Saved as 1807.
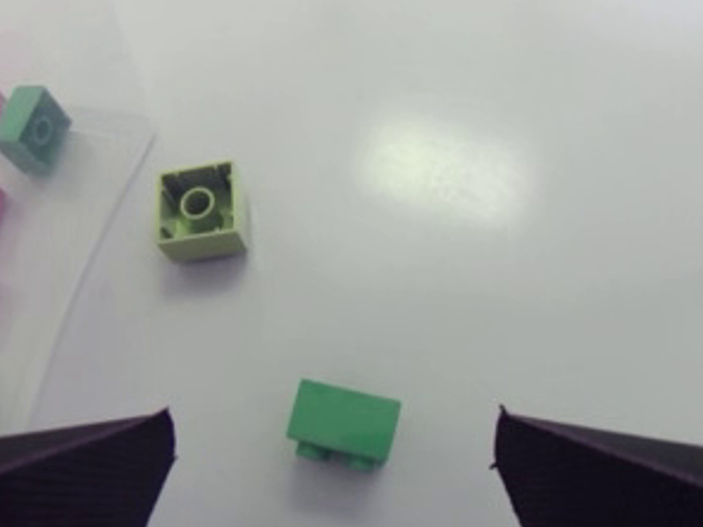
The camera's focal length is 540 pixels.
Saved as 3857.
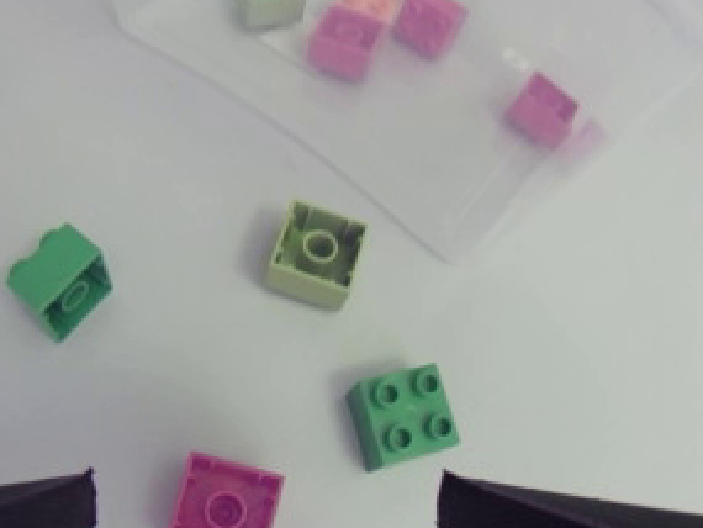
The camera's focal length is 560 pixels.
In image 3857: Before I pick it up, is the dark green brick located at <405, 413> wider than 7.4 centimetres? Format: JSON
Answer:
{"value": false}
